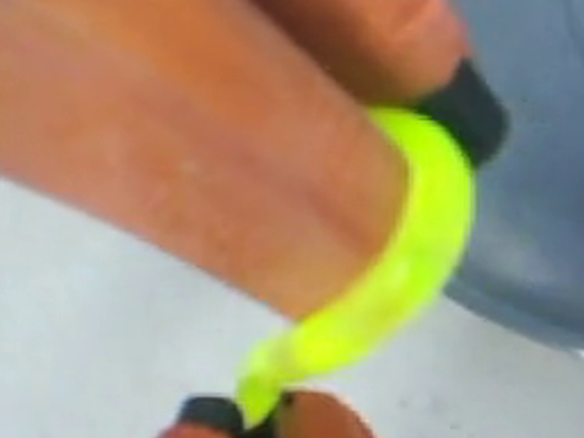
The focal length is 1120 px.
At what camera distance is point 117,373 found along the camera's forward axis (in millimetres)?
294

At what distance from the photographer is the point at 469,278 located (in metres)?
0.241

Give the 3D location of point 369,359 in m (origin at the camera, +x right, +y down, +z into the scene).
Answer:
(0.018, 0.032, 0.259)

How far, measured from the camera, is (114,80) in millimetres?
80

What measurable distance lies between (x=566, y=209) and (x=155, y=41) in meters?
0.179

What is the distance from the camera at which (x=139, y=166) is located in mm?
85

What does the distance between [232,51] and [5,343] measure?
0.249m

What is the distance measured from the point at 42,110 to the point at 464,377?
181mm

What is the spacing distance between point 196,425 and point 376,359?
15.5 cm

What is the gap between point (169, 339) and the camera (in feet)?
0.948

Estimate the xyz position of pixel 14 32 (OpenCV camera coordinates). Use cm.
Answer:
(-1.9, -1.3, 7.6)

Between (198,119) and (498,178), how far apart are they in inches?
7.06

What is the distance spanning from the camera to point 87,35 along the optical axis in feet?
0.256

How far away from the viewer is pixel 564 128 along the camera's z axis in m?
0.253

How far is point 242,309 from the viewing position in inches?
11.05

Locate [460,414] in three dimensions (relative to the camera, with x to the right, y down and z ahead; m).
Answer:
(0.036, 0.042, 0.245)

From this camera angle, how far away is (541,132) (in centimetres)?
25.5

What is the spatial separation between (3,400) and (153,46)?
24.8 centimetres
